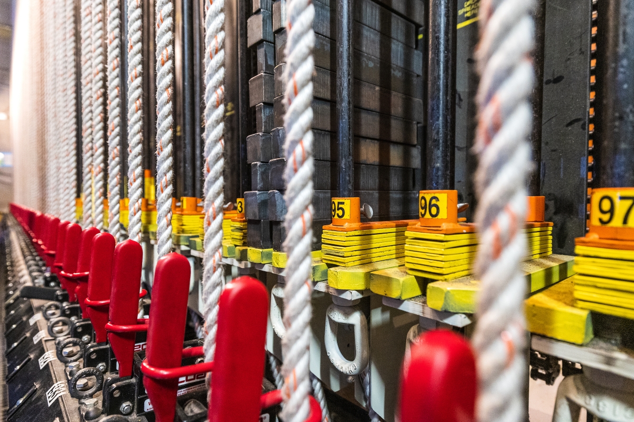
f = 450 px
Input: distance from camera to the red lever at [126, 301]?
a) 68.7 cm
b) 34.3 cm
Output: a) 68.7 cm
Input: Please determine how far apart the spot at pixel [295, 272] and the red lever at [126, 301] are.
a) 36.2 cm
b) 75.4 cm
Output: a) 36.2 cm
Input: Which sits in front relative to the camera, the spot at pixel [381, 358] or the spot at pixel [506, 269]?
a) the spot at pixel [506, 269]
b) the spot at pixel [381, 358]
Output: a) the spot at pixel [506, 269]
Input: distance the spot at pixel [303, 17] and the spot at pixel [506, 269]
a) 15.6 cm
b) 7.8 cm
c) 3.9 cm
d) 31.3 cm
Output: d) 31.3 cm
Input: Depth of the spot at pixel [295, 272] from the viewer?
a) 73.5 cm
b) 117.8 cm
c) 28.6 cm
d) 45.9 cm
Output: d) 45.9 cm
